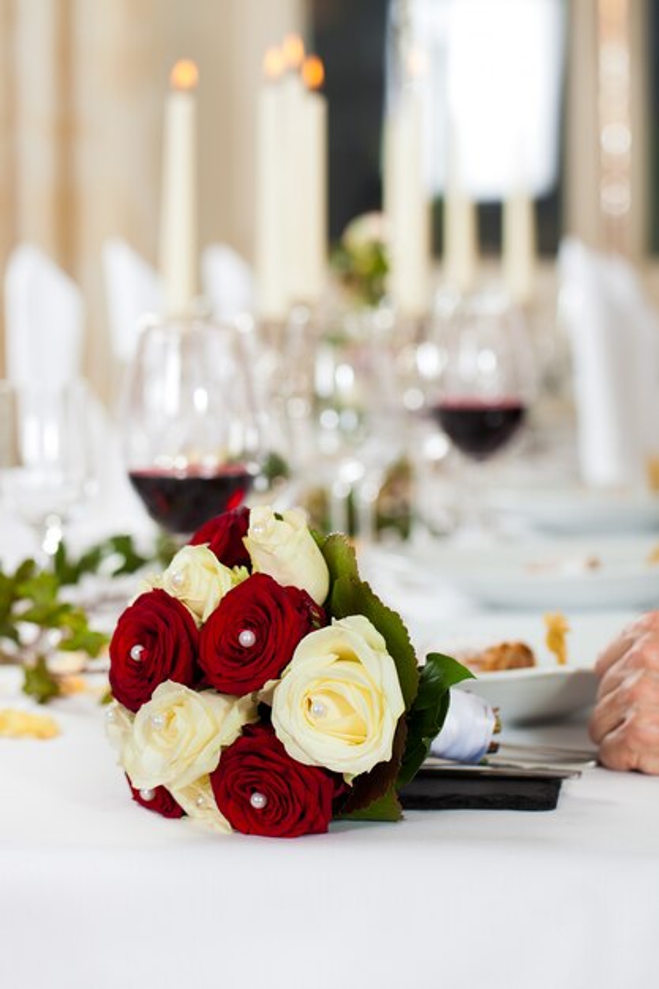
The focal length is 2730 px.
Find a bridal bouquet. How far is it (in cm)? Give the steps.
Pixel: (269, 684)
Edges: (127, 609), (421, 760)
Span in pixels = sqrt((421 - 127)**2 + (760 - 609)**2) = 331 px
Real span ~ 19.2 cm
Distance = focal length * real span / span in pixels = 2730 * 19.2 / 331 = 158.4 cm
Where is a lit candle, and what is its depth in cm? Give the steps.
Pixel: (272, 193)
Edges: (269, 316), (272, 48)
Span in pixels = sqrt((272 - 269)**2 + (316 - 48)**2) = 268 px
Real span ~ 27.3 cm
Distance = focal length * real span / span in pixels = 2730 * 27.3 / 268 = 278.1 cm
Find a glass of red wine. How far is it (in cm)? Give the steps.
Pixel: (482, 387)
Edges: (470, 526), (489, 293)
Span in pixels = sqrt((489 - 470)**2 + (526 - 293)**2) = 234 px
Real span ~ 23.1 cm
Distance = focal length * real span / span in pixels = 2730 * 23.1 / 234 = 269.5 cm
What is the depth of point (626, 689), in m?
1.71
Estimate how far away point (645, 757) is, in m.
1.69
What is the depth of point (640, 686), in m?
1.70
